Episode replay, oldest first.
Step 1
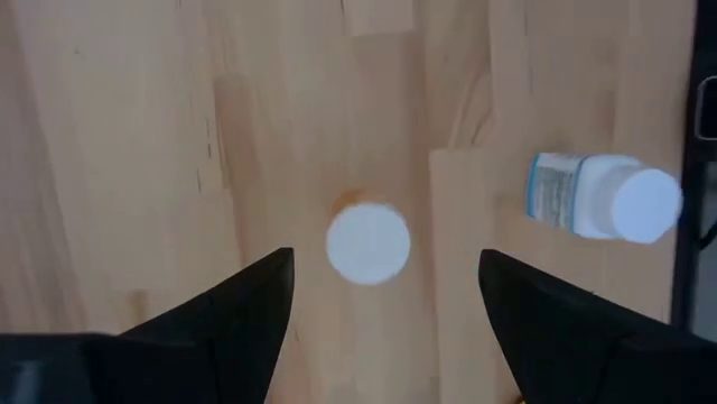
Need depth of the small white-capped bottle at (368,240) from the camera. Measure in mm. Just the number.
194
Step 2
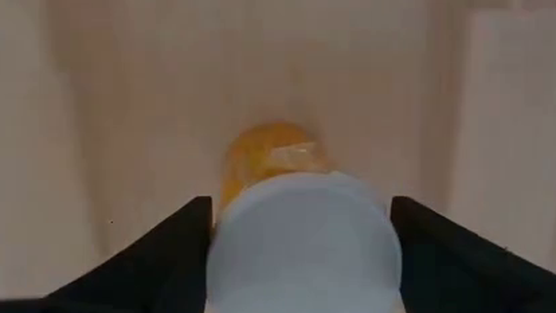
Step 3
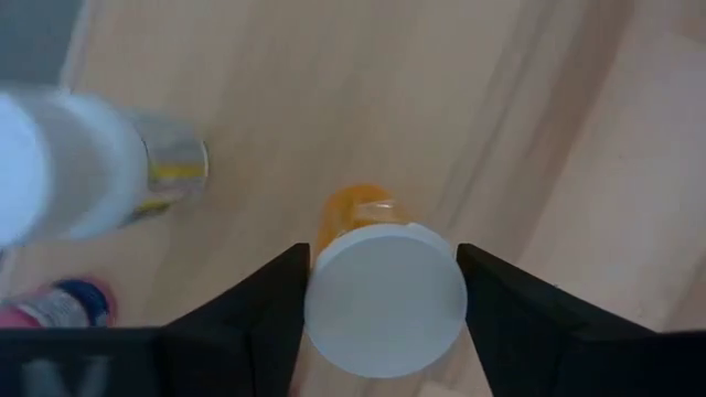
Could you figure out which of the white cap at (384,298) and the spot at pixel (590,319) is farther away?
white cap at (384,298)
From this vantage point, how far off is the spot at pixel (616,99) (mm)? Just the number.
221
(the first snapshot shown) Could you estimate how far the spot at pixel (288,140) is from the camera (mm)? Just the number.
246
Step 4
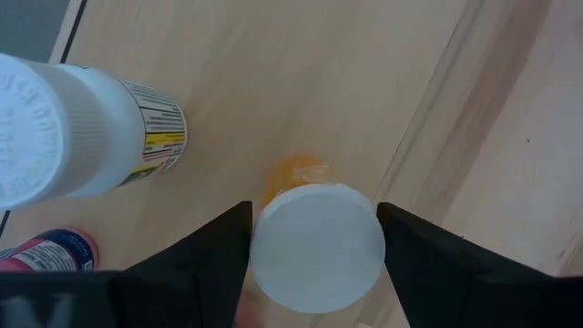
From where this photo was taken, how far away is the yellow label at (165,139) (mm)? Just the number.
136
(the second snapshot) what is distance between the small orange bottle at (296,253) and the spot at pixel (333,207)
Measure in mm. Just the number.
13
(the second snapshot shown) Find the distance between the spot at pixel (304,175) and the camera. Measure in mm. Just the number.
92
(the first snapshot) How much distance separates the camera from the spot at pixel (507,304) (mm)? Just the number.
92
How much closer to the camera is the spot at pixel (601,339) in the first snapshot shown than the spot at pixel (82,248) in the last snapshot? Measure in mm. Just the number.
104
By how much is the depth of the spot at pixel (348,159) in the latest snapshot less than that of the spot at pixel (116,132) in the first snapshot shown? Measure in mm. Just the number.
58
